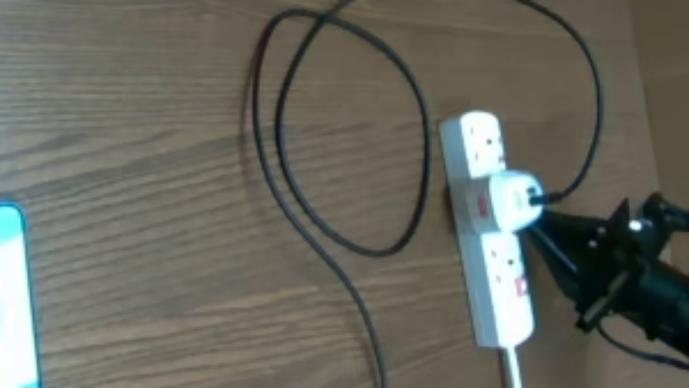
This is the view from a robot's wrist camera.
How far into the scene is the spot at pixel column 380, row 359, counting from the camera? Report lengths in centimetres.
about 60.3 cm
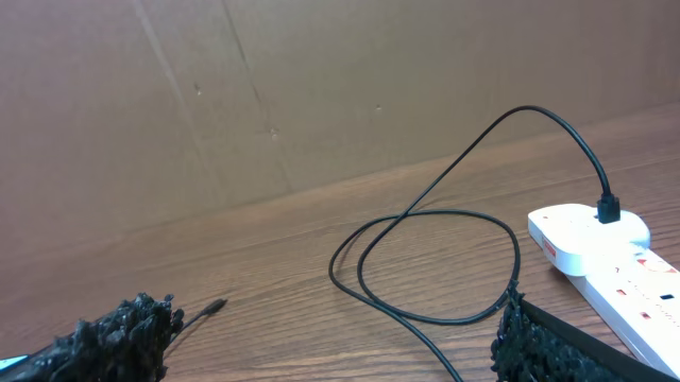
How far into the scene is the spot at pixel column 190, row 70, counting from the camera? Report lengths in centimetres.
about 58.2 cm
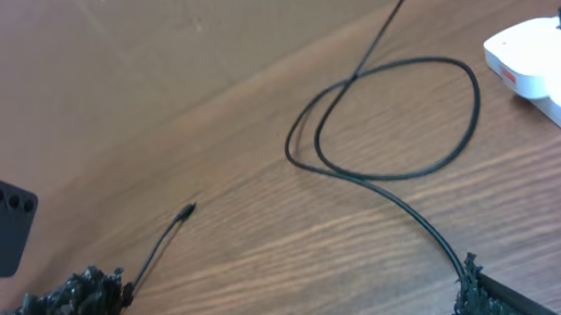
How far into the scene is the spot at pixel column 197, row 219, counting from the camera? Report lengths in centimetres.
about 41.4 cm
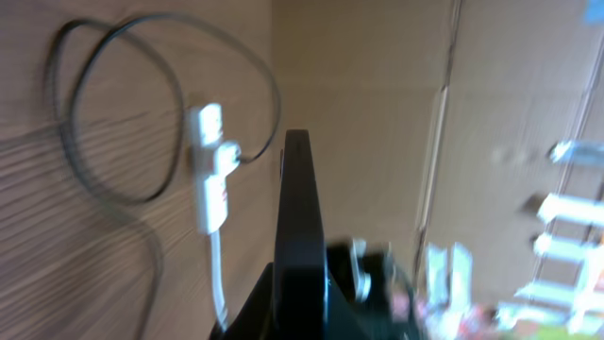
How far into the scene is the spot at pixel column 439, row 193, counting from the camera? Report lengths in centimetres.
about 82.3 cm
